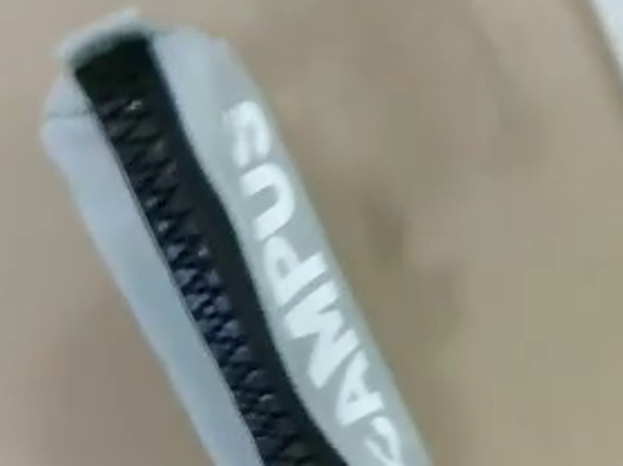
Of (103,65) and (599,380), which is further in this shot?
(599,380)

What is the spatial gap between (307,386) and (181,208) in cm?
7.8

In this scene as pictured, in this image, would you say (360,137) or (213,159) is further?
(360,137)

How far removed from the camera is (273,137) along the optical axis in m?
0.298

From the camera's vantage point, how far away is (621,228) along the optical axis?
1.078 ft

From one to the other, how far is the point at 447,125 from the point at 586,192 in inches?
2.59

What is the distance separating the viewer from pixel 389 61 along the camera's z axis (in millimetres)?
318

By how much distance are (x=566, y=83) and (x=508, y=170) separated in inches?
1.78

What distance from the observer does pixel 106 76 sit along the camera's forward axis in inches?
9.34

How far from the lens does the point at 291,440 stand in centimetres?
22.8

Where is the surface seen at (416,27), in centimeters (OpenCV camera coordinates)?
(4.1, -8.3, 31.8)

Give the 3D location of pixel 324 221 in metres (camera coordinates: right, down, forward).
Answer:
(0.005, -0.005, 0.320)

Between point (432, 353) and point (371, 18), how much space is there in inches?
5.42

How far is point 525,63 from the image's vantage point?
0.322 metres

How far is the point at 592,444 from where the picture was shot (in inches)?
13.14

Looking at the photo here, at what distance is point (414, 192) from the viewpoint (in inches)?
12.66

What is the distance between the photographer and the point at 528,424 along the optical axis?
33.1 cm

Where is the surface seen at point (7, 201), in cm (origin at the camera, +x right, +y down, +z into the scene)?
(-12.2, -1.4, 31.1)

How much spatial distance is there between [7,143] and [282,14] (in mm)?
120

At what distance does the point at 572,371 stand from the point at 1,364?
0.241m
